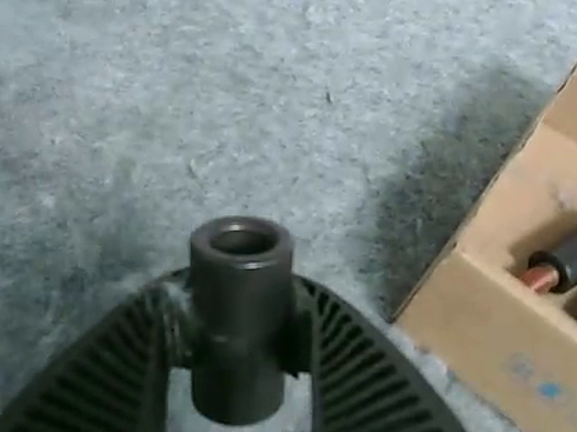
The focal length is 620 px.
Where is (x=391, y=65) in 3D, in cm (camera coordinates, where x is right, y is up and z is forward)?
(5.0, 7.3, 30.0)

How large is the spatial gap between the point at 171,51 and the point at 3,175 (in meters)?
0.094

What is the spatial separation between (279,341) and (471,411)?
0.396ft

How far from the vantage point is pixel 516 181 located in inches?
10.65

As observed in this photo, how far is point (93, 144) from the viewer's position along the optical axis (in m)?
0.233

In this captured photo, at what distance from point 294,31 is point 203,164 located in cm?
10.0

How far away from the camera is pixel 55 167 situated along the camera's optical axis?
22.4 cm

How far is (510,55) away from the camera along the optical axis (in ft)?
1.063

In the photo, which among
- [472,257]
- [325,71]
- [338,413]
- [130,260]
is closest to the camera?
[338,413]

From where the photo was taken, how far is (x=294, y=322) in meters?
0.111

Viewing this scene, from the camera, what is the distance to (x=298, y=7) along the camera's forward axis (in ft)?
1.017

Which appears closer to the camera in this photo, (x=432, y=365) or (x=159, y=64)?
(x=432, y=365)

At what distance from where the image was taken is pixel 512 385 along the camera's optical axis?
19.5 cm

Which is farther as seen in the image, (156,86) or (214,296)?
(156,86)

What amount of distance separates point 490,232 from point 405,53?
0.107 metres

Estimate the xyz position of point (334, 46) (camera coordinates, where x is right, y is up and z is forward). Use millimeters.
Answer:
(23, 83, 299)

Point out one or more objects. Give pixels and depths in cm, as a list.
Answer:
- sleeve [240,323]: 10.2 cm

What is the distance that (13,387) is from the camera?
7.08 inches
